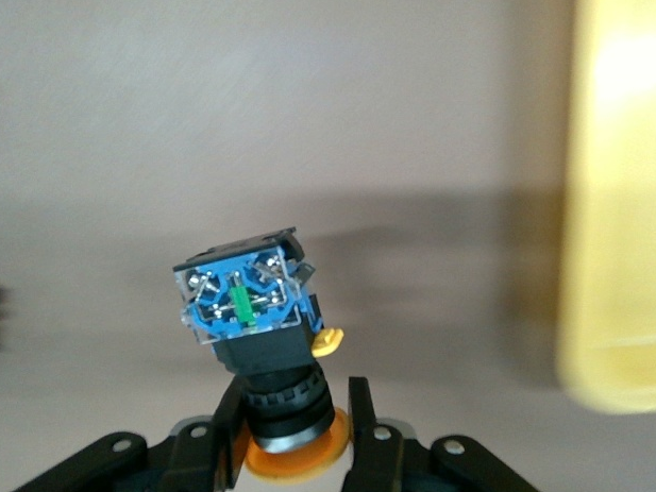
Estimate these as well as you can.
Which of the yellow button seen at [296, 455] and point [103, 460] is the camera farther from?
yellow button seen at [296, 455]

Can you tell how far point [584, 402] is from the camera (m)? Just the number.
0.238

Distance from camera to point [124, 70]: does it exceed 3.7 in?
Yes

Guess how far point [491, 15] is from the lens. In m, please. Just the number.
0.189

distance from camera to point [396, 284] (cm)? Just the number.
22.2

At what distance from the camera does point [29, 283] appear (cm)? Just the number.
22.2

